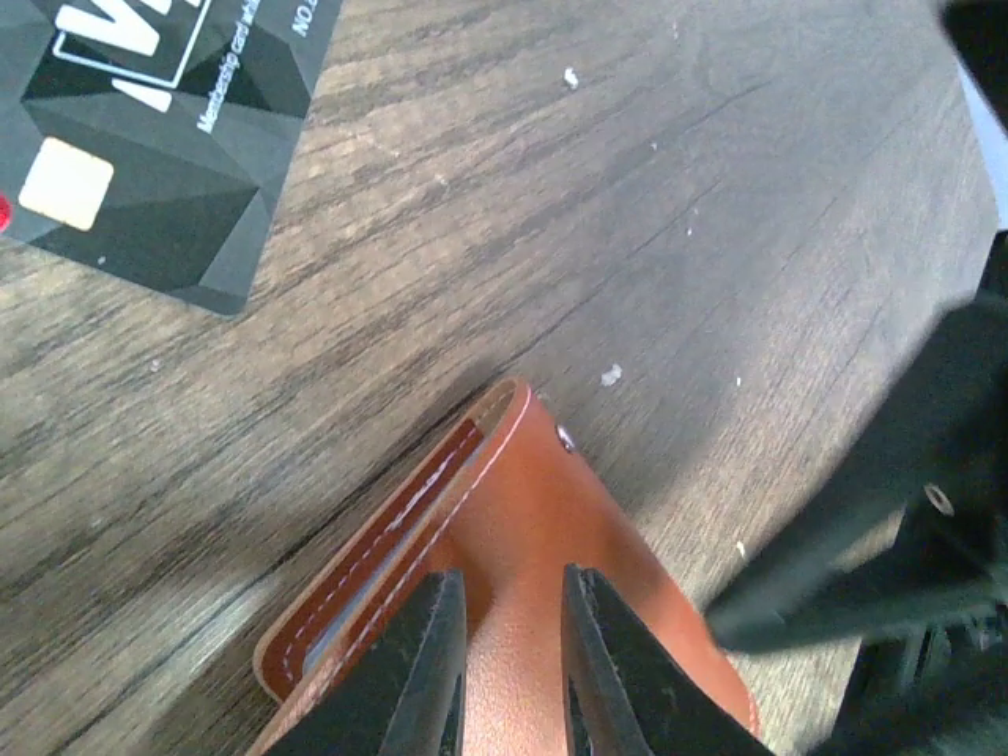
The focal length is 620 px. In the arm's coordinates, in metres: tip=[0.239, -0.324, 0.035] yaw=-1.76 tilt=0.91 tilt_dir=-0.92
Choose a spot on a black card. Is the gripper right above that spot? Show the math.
Black card: pixel (151, 114)
Where the gripper would land: (467, 599)
Offset right in the image ≈ -0.052 m
Offset up in the image ≈ 0.076 m
Image right, in the arm's axes = (cos(yaw), sin(yaw)) = (cos(-1.76), sin(-1.76)) = (-0.188, -0.982)
Image up, in the arm's axes = (-sin(yaw), cos(yaw)) = (0.982, -0.188)
Move = offset right * image right + offset up * image up = -0.052 * (-0.188, -0.982) + 0.076 * (0.982, -0.188) = (0.084, 0.037) m
Goal = tip + move = (0.239, -0.324) + (0.084, 0.037) = (0.323, -0.287) m
Distance to move = sqrt(0.084^2 + 0.037^2) = 0.092 m
Lined up (within 0.02 m)? 0.092 >= 0.02, so no
